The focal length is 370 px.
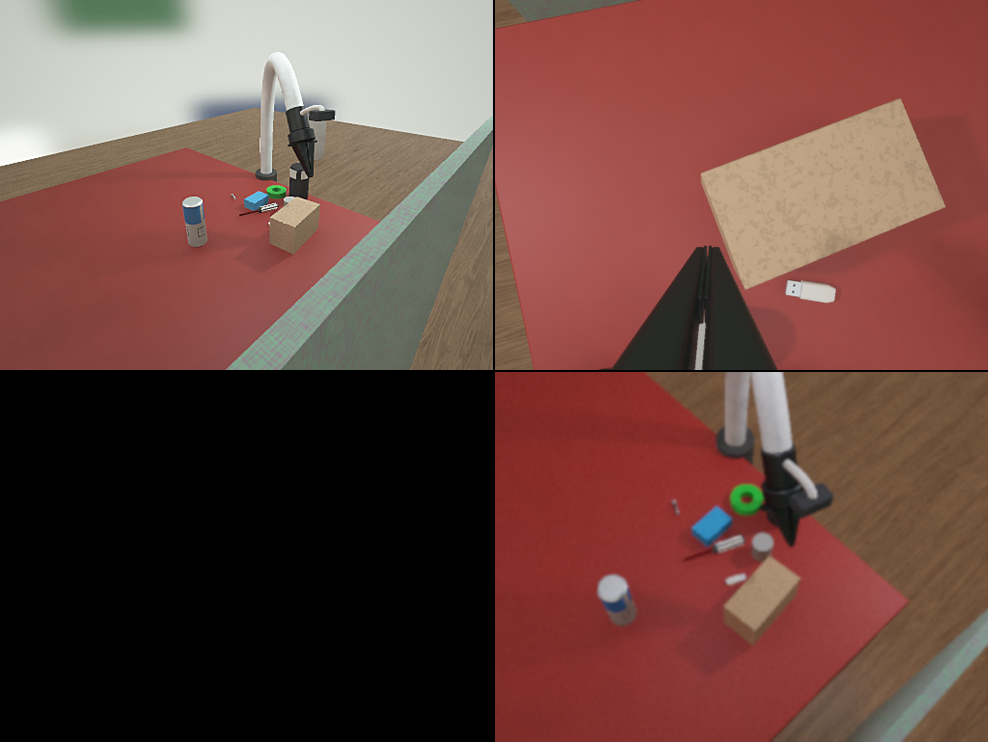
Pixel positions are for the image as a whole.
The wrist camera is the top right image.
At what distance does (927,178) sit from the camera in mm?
243

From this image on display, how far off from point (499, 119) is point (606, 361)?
0.21 metres

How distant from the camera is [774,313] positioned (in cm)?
31.3

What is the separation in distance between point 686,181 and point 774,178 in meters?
0.10

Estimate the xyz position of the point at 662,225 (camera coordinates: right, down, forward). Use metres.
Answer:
(-0.065, 0.033, 0.307)

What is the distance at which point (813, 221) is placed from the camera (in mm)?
234

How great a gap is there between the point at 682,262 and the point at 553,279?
4.07 inches

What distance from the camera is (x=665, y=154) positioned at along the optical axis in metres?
0.31

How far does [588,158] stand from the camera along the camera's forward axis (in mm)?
304

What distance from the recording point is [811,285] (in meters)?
0.31

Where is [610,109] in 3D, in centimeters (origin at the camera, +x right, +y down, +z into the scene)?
(-11.0, -6.3, 30.8)

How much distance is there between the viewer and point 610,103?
309 millimetres

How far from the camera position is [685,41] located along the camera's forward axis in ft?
1.05

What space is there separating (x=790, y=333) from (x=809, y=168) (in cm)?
15.4
